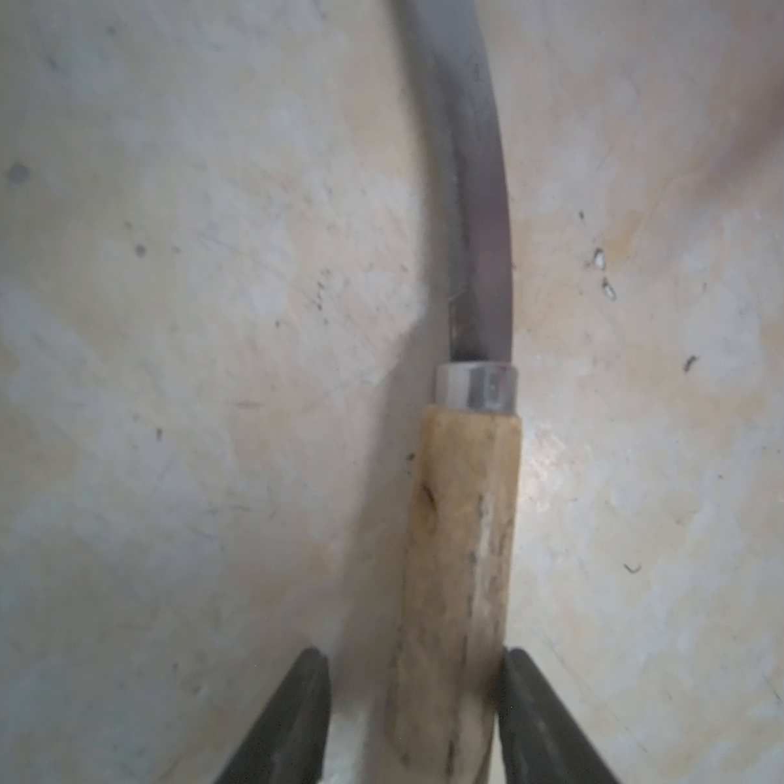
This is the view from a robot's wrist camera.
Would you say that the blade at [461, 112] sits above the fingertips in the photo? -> Yes.
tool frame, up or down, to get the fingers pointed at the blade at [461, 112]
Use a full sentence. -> In gripper coordinates, the vertical direction toward the blade at [461, 112] is up.
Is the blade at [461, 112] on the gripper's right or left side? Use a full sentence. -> Compared with the jaws, the blade at [461, 112] is off to the right.
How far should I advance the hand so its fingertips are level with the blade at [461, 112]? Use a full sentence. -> The approach-axis offset between the TCP and the blade at [461, 112] is 4 cm.
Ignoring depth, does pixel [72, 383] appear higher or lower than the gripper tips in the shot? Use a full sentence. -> In the shot, pixel [72, 383] appears higher than the gripper tips.
